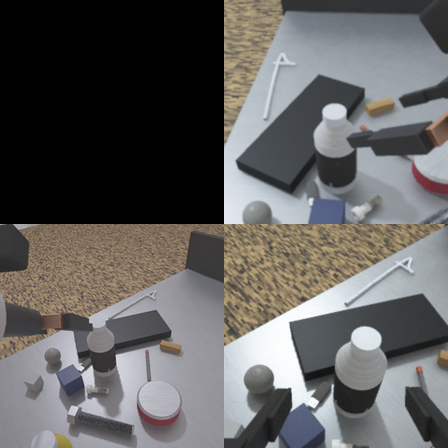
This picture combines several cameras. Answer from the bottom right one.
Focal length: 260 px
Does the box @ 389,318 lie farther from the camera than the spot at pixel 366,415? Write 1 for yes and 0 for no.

1

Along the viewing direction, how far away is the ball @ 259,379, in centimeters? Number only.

33.5

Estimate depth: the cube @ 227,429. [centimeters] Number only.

30.3

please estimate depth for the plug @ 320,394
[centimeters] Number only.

35.6

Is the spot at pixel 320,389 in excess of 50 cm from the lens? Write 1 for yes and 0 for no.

0

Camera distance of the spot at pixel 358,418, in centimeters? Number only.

34.5

